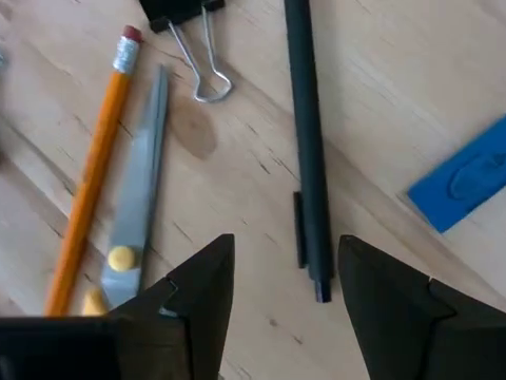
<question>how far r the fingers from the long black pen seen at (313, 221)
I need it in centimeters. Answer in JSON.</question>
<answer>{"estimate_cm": 2.2}</answer>
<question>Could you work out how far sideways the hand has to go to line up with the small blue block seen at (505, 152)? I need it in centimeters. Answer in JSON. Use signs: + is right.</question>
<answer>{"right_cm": 7.6}</answer>
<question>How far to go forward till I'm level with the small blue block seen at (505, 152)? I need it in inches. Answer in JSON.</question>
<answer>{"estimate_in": 0.9}</answer>
